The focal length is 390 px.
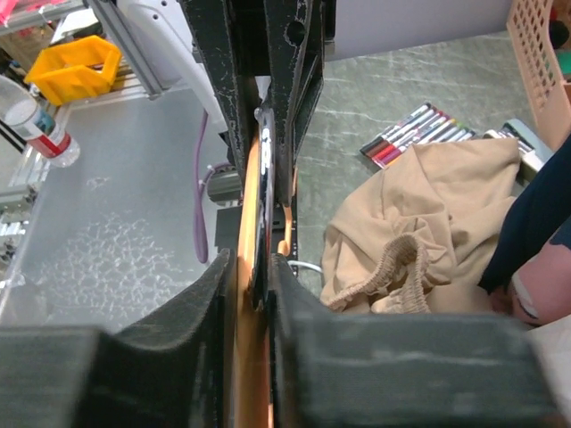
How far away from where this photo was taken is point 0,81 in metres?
0.600

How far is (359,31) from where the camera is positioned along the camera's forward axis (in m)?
0.714

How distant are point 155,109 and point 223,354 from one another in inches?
30.08

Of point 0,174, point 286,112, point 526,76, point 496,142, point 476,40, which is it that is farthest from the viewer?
point 0,174

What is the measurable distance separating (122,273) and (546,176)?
1.796 feet

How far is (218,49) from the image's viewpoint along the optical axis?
15.9 cm

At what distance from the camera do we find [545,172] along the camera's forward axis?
29.0 cm

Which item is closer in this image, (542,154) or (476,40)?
(542,154)

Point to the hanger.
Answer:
[249, 205]

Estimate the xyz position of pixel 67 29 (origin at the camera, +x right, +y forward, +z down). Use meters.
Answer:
(-0.585, 1.002, -0.494)

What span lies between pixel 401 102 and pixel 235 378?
625mm

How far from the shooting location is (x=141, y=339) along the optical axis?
6.9 cm

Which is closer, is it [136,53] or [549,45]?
[549,45]

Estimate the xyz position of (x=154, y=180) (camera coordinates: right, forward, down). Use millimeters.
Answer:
(-231, 673, -59)

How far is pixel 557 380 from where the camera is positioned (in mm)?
297

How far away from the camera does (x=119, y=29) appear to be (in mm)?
691

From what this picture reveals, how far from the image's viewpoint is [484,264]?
441mm

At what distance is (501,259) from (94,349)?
418 mm
